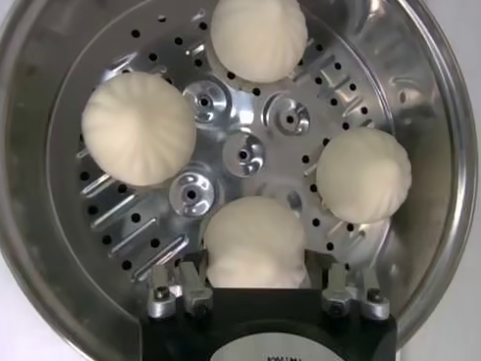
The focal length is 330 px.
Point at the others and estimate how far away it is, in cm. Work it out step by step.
Pixel: (137, 128)
Edge pixels: (94, 90), (183, 166)
Size in the image = sqrt((183 - 94)^2 + (166 - 90)^2) = 117 px
Actual size ≈ 7.3 cm
Depth = focal length * actual size / size in the image = 330 * 7.3 / 117 = 20.6 cm
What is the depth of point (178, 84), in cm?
25.2
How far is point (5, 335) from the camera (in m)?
0.331
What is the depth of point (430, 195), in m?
0.246
